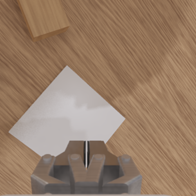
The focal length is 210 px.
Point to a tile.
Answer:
(66,116)

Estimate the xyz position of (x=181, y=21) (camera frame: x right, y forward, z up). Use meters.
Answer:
(0.089, 0.234, 0.083)

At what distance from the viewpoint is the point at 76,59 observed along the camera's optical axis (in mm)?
203

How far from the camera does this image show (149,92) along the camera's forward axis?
9.01 inches

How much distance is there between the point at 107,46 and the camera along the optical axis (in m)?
0.211

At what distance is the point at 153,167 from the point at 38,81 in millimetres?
153

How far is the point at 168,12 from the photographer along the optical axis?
229mm

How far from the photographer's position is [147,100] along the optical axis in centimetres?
22.9

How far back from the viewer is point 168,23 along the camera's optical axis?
0.753 ft

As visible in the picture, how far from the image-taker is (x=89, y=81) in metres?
0.209

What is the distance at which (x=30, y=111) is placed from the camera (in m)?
0.190

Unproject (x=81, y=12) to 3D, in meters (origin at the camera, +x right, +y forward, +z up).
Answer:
(-0.016, 0.201, 0.080)
